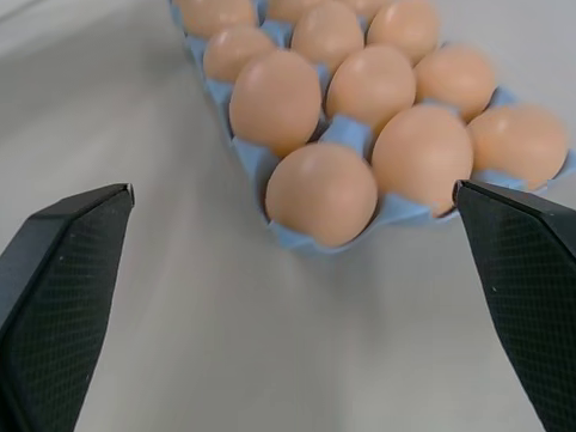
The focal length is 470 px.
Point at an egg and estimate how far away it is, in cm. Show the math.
Position in the image: (320, 189)
Endpoints: (278, 168), (372, 215)
Span in pixels = sqrt((372 - 278)**2 + (215 - 168)**2) = 105 px
True span ~ 3.9 cm
Distance = focal length * true span / span in pixels = 470 * 3.9 / 105 = 17.5 cm
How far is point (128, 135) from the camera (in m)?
0.248
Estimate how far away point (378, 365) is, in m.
0.158
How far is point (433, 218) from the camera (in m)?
0.192
